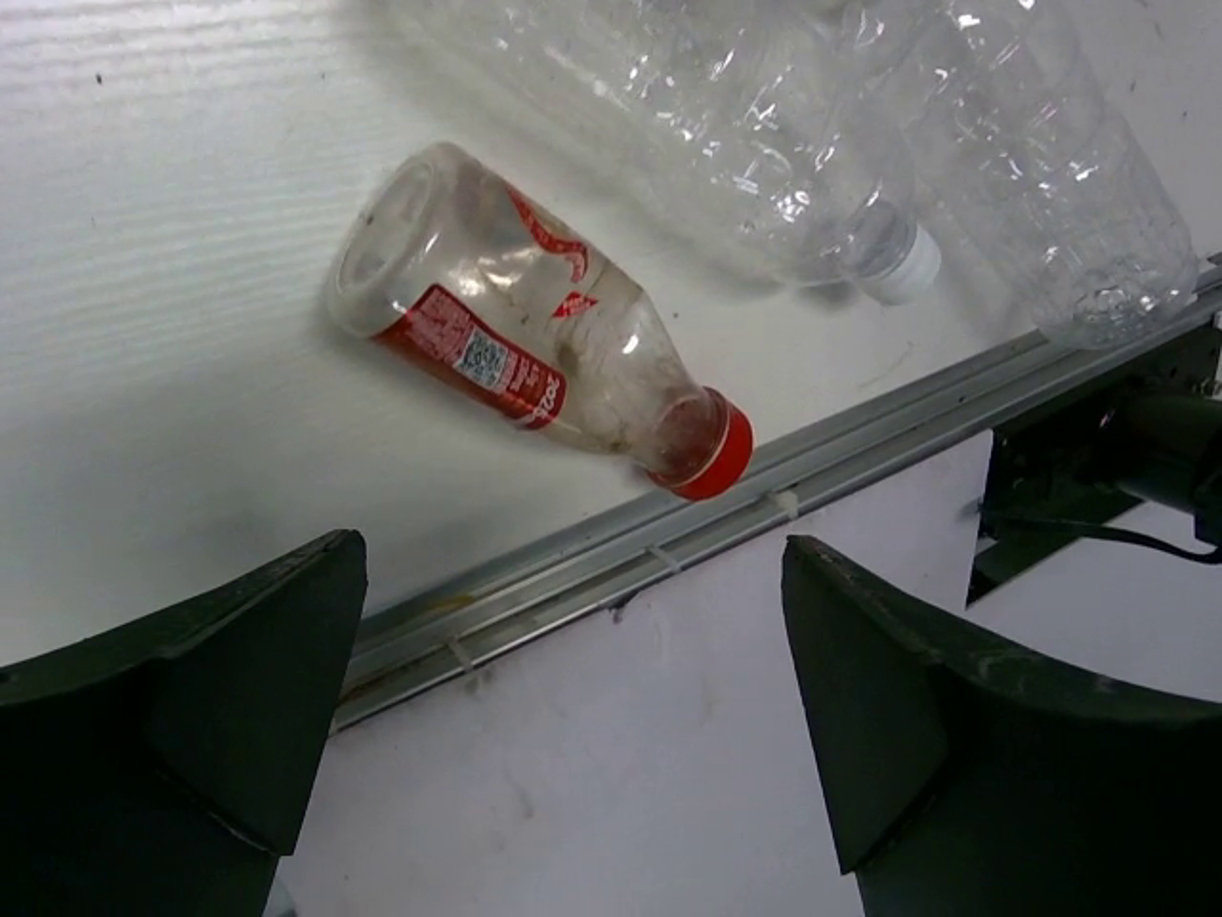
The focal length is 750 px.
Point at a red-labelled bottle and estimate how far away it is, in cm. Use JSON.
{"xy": [461, 276], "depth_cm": 18.7}
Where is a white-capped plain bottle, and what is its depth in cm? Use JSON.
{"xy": [732, 125], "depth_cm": 26.5}
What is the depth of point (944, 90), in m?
0.301
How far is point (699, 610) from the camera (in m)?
0.333
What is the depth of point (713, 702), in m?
0.359
